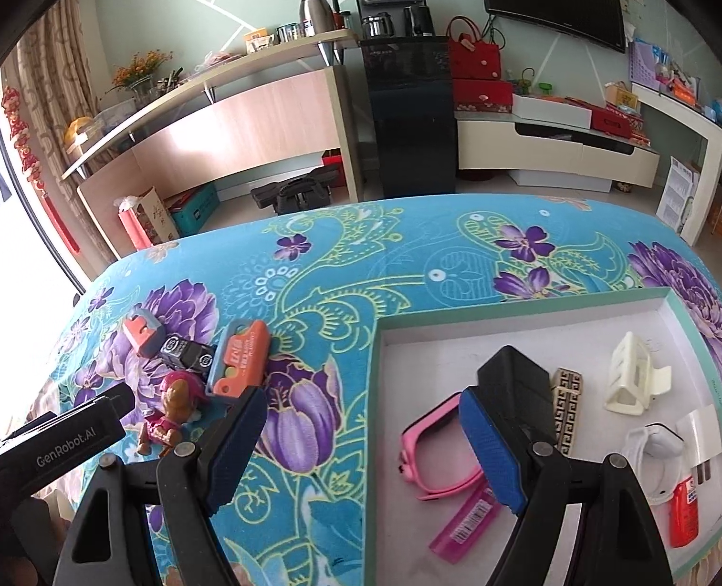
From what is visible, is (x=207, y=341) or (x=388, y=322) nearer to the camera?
(x=388, y=322)

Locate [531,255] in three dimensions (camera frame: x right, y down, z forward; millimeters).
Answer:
(166, -39, 250)

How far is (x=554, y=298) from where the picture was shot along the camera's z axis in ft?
0.589

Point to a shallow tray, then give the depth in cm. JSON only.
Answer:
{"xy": [519, 313], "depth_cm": 18.8}

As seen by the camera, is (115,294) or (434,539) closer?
(434,539)

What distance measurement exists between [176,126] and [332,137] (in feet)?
2.646

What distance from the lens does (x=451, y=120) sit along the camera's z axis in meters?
0.967

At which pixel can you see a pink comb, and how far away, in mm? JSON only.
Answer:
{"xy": [466, 518], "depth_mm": 110}

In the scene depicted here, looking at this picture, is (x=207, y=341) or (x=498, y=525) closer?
(x=498, y=525)

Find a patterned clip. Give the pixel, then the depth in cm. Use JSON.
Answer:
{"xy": [565, 408], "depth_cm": 13.5}

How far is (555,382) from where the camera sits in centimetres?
15.0

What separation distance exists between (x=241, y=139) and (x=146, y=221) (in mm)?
588

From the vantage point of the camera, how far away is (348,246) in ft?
0.968

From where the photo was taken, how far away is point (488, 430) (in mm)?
80

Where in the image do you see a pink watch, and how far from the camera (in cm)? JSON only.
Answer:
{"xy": [433, 441], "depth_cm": 15.4}

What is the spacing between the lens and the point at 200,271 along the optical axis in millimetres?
322

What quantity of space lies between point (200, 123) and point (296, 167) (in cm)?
58.0

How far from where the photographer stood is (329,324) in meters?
0.236

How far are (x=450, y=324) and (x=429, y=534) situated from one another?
0.138 m

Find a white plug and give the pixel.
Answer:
(697, 441)

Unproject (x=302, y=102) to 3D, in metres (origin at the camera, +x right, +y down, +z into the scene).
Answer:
(-0.251, -0.839, 1.066)

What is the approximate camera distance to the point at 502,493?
62 mm
